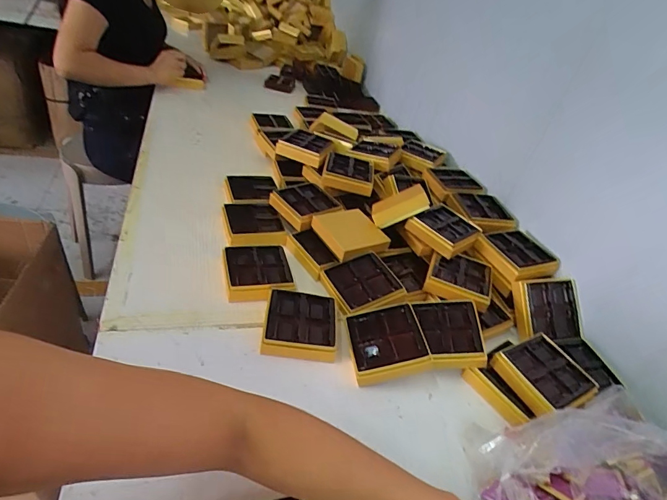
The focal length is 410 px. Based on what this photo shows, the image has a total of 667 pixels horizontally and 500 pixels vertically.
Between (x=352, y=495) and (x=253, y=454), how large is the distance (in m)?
0.092

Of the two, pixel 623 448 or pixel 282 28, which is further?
pixel 282 28

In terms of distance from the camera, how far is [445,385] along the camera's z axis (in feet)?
1.838

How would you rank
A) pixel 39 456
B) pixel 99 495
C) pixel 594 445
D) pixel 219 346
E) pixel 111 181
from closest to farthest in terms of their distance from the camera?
pixel 39 456, pixel 99 495, pixel 594 445, pixel 219 346, pixel 111 181

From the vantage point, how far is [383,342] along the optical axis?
0.550 m

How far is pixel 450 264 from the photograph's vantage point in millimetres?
688

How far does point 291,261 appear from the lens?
0.681 m

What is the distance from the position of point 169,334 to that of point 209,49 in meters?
1.784

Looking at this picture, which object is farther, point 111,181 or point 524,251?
point 111,181

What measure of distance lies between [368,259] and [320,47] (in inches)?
69.40

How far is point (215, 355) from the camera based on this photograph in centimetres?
54.0

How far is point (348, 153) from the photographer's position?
920mm

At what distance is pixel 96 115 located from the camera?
134.1 centimetres

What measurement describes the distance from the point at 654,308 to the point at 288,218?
0.594 metres

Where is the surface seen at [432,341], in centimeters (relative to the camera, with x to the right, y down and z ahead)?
(14.1, 13.0, 58.5)

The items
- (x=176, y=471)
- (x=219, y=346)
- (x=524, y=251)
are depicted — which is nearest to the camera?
(x=176, y=471)

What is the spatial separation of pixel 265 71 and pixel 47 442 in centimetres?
169.8

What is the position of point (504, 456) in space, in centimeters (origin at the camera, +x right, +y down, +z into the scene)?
(18.3, 22.0, 44.1)

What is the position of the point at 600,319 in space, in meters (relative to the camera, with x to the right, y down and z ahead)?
(0.431, 0.112, 0.666)

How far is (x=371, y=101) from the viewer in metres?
1.500

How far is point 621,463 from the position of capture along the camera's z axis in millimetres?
455

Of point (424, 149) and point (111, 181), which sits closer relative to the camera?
point (424, 149)

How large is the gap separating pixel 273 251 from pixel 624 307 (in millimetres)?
565
